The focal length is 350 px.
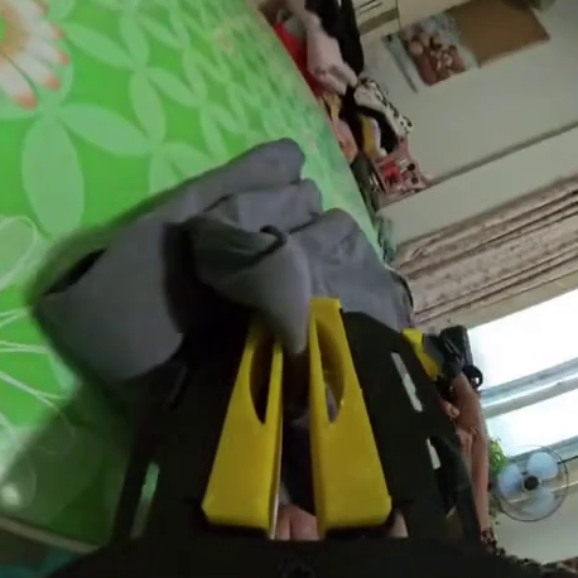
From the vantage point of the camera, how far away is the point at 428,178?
7.804ft

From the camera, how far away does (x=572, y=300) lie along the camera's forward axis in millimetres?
2427

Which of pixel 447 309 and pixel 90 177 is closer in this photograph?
pixel 90 177

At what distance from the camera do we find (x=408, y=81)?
2.259 metres

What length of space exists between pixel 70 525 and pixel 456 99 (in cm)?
284.0

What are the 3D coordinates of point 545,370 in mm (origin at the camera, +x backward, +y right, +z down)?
(-2629, 2298, 698)

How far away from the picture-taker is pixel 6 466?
8.5 cm

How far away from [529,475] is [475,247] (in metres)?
1.732

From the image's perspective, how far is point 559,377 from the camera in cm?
253.3

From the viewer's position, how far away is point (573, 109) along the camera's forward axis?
187.3 centimetres

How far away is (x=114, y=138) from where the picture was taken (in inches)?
7.36

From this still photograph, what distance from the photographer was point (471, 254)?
2066mm

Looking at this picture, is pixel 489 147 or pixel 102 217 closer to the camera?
pixel 102 217

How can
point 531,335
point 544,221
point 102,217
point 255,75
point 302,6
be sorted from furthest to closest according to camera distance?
point 531,335 > point 544,221 > point 302,6 > point 255,75 > point 102,217

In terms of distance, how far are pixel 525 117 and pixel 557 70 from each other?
50.6 centimetres

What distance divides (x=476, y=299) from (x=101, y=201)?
8.006ft

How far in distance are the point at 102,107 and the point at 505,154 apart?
2.676 m

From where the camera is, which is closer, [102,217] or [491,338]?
[102,217]

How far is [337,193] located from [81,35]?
0.615 metres

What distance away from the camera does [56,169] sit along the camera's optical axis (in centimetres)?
14.3

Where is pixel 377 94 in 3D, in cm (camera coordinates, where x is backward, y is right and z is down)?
(-192.2, 53.5, -117.4)

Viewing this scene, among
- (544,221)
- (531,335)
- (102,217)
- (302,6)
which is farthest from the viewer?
(531,335)

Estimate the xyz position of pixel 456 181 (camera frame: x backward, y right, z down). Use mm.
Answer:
(-2222, 1144, -745)
